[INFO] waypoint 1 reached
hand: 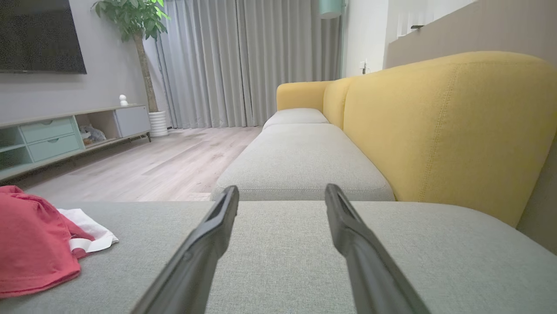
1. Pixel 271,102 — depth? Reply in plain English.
The camera is separated from pixel 271,102 by 3.60 m.
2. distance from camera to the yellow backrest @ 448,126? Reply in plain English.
Looking through the camera, the yellow backrest @ 448,126 is about 0.48 m away.
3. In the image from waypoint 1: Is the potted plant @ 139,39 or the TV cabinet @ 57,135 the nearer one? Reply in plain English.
The nearer to the camera, of the potted plant @ 139,39 and the TV cabinet @ 57,135, is the TV cabinet.
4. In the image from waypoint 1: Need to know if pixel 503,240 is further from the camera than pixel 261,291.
Yes
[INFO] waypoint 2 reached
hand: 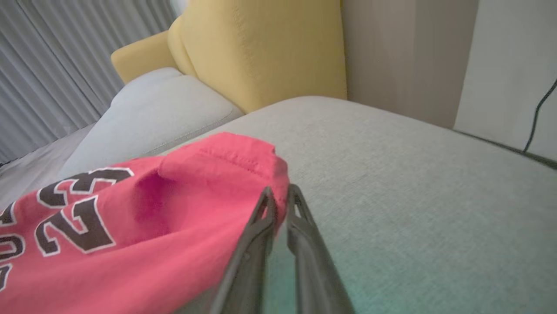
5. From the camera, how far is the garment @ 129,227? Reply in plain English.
The range from the camera to the garment @ 129,227 is 0.15 m.
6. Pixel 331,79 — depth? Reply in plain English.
Pixel 331,79 lies at roughly 0.61 m from the camera.
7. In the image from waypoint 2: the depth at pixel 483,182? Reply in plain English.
The distance between the lens and pixel 483,182 is 0.17 m.
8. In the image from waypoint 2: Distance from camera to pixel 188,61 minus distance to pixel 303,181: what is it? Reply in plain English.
The offset in depth of pixel 188,61 relative to pixel 303,181 is 1.22 m.
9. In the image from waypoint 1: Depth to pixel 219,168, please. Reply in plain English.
Relative to the camera, pixel 219,168 sits at a depth of 1.79 m.
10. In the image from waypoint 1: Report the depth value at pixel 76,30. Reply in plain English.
Seen from the camera, pixel 76,30 lies at a depth of 2.12 m.
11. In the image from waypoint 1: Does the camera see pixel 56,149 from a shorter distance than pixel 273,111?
Yes
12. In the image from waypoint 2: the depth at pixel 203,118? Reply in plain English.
The z-distance from the camera to pixel 203,118 is 0.58 m.
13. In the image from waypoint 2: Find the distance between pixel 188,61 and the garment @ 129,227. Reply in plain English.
distance from pixel 188,61 to the garment @ 129,227 is roughly 1.60 m
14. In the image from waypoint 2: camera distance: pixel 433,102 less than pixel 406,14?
No
